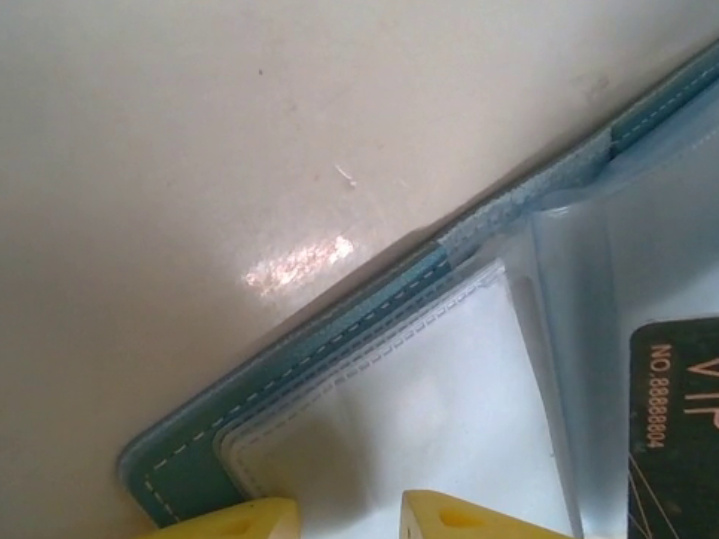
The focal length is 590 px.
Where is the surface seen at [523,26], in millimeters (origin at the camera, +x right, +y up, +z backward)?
(25, 38, -94)

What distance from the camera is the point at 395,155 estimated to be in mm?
87

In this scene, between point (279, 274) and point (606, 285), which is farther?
point (606, 285)

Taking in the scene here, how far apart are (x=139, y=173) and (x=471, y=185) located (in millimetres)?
54

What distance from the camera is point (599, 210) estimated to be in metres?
0.104

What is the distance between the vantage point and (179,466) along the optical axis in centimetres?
7.8

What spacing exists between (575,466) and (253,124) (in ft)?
0.353

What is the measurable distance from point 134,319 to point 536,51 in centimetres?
7.5

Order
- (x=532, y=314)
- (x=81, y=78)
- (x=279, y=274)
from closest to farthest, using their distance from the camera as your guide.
(x=81, y=78)
(x=279, y=274)
(x=532, y=314)

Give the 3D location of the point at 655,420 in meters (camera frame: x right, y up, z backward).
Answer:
(0.054, -0.028, -0.107)

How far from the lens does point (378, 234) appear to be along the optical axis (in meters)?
0.089

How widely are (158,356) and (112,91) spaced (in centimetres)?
3.2

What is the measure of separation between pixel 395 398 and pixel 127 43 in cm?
6.3

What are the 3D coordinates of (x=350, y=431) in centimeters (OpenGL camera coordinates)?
(-0.1, -2.5, -9.1)

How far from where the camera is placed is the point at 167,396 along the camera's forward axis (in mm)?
76

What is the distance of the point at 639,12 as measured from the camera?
0.363 feet

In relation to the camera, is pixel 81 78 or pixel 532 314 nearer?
pixel 81 78

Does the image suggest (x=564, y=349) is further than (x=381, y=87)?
Yes

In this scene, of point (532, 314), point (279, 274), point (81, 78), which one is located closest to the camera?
point (81, 78)

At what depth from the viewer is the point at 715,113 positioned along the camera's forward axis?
11.8cm

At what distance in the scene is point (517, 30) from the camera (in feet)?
0.307

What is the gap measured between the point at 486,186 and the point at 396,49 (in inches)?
1.17

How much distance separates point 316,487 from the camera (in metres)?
0.091
